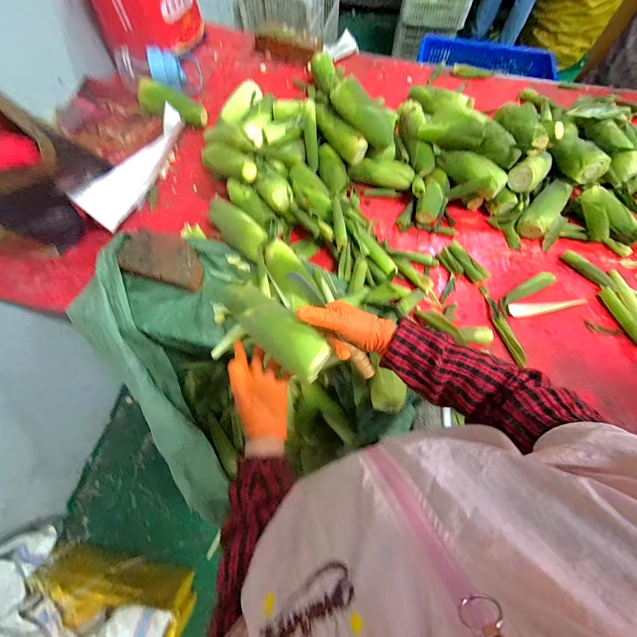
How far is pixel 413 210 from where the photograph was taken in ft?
2.46

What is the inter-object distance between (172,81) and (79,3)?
0.32m

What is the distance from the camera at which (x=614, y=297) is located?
636 mm

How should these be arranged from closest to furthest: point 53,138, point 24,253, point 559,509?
point 559,509 < point 53,138 < point 24,253

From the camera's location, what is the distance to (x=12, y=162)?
0.46 metres

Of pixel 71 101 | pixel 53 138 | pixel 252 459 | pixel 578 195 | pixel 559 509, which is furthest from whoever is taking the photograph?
pixel 71 101

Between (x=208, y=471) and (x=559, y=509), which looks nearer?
(x=559, y=509)

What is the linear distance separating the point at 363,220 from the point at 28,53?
3.240 feet

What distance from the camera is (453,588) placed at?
17.7 cm

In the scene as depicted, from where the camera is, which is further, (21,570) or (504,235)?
(21,570)

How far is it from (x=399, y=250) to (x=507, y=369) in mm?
418

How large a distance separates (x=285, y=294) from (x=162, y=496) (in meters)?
1.21

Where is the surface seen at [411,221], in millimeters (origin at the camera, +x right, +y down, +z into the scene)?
(250, -259, 744)

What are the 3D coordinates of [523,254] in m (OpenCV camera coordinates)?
(0.527, -0.164, 0.712)

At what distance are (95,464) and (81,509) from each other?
16.4 cm

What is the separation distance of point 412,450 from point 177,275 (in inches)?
23.09

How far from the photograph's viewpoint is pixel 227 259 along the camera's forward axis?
0.68 meters

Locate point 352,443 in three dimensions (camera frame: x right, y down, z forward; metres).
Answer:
(0.081, 0.297, 0.662)

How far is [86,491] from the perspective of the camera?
1150 millimetres

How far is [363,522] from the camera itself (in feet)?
0.77

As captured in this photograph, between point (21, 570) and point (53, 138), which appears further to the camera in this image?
point (21, 570)

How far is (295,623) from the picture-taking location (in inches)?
7.45

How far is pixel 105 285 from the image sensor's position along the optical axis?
606 millimetres
